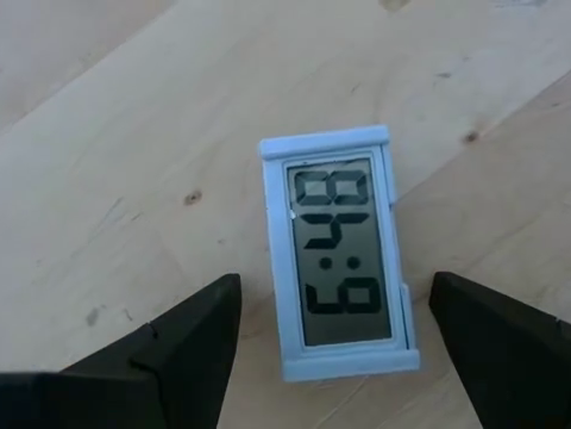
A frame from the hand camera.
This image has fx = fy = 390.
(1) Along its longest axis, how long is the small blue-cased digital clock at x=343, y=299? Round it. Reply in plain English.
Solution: The physical length of the small blue-cased digital clock at x=343, y=299 comes to roughly 6 cm.
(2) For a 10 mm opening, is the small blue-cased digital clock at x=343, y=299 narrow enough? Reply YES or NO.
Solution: NO
